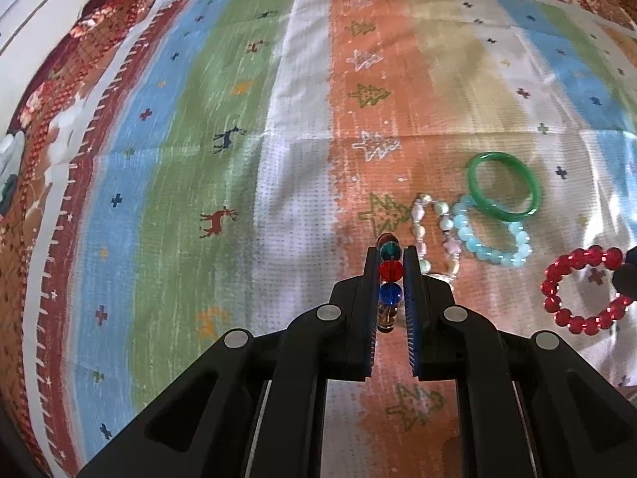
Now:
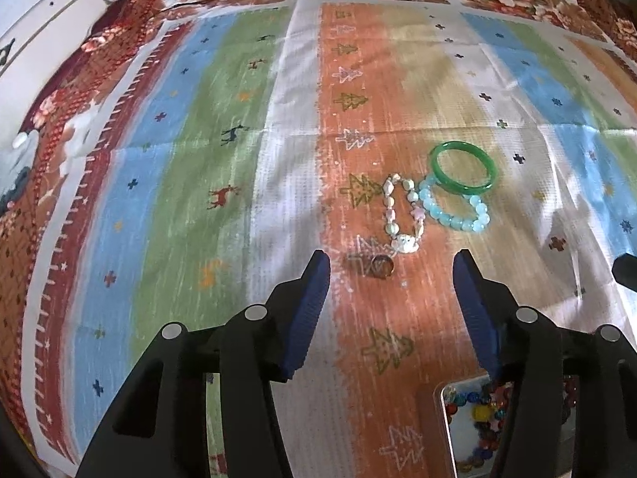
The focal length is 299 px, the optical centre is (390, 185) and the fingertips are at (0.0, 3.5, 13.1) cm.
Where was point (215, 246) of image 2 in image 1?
[212, 288]
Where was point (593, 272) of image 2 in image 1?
[629, 308]
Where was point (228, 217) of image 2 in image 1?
[225, 252]
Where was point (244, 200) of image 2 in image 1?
[243, 230]
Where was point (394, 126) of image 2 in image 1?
[422, 129]
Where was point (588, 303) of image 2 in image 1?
[621, 343]
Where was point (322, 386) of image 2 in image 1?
[344, 446]
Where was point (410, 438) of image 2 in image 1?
out of view
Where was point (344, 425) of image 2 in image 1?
out of view
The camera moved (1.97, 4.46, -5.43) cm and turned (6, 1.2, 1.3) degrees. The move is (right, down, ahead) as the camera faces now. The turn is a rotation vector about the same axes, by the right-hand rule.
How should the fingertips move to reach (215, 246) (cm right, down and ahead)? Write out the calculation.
In image 1: (212, 288)
Lens distortion: too large to triangulate
Depth by eye ≈ 22.9 cm
Right of the camera ≈ -15.6 cm
Down from the camera ≈ 5.5 cm
Offset = (right, down, depth) - fingertips = (-15.6, 5.5, 22.9) - (0.0, 3.5, 13.1) = (-15.6, 2.0, 9.8) cm
Between the fingers? no
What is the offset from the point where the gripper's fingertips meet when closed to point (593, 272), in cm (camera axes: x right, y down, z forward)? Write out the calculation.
In image 1: (629, 308)
Lens distortion: too large to triangulate
Depth by eye ≈ 25.1 cm
Right of the camera ≈ 21.3 cm
Down from the camera ≈ 9.1 cm
Offset = (right, down, depth) - fingertips = (21.3, 9.1, 25.1) - (0.0, 3.5, 13.1) = (21.3, 5.6, 12.0) cm
Between the fingers? no
